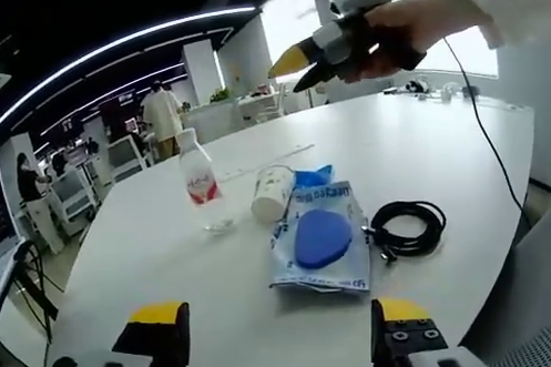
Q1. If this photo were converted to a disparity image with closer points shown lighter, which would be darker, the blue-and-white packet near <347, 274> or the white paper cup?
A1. the white paper cup

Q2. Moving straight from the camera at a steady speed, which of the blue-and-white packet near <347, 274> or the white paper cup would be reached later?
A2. the white paper cup

